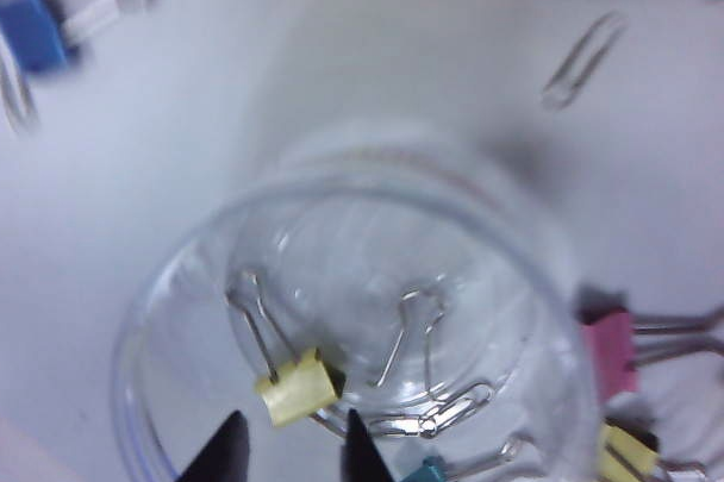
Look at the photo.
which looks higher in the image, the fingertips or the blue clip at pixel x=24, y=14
The blue clip at pixel x=24, y=14
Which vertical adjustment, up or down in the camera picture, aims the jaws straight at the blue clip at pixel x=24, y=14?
Up
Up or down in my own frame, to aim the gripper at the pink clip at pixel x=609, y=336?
Down
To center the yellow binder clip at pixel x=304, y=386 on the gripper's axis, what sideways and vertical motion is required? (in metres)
Left by 0.006 m, down by 0.052 m
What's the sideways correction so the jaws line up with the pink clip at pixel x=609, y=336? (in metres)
Right by 0.084 m
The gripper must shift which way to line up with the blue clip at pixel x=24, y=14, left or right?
Left
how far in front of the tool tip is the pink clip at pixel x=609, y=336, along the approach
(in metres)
~0.055 m
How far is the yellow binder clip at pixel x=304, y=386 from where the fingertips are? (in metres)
~0.073 m
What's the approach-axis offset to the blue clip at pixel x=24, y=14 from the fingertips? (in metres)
~0.106 m
